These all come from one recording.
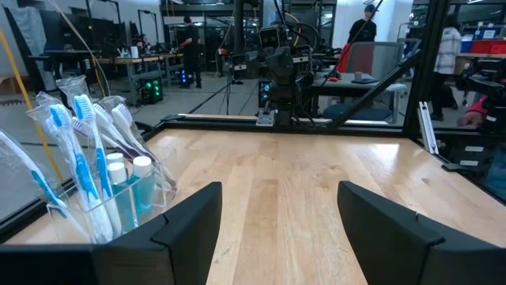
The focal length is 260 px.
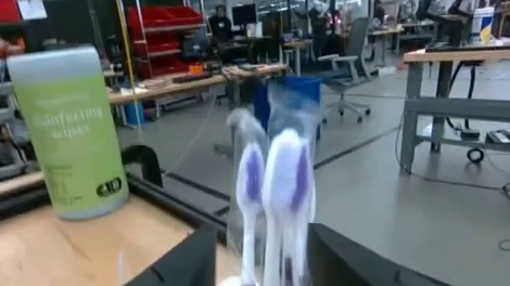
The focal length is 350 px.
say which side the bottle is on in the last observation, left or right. left
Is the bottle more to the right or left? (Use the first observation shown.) left
